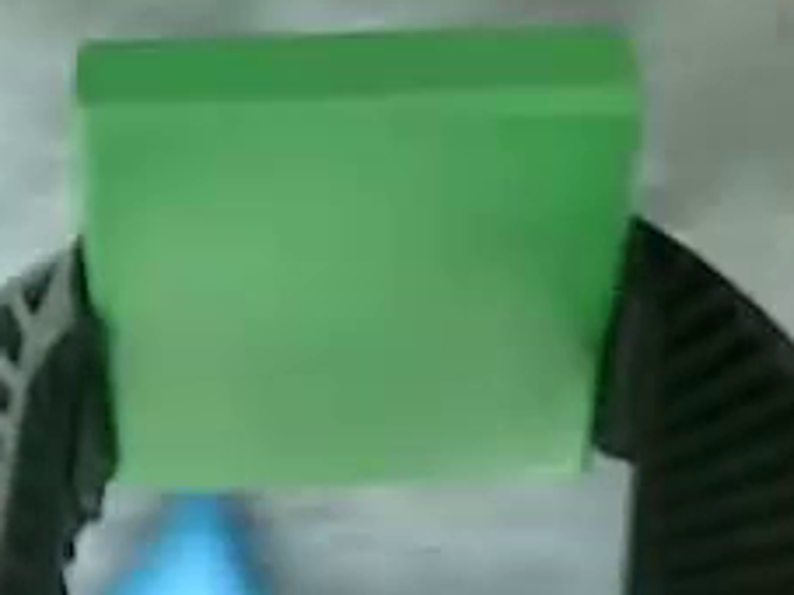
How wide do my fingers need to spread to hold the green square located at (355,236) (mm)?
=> 37 mm
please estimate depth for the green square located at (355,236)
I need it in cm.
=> 11.0 cm
